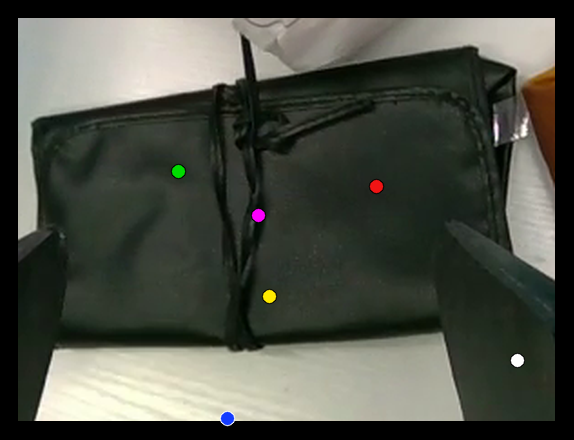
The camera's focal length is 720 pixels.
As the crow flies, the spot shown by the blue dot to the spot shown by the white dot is 10.6 inches.
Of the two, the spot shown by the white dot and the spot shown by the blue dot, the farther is the spot shown by the blue dot.
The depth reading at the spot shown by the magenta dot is 12.9 inches.
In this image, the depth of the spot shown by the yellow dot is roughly 12.7 inches.
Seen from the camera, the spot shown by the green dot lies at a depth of 13.5 inches.
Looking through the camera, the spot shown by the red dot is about 12.3 inches away.
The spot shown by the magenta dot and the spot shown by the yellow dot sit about 1.4 inches from each other.
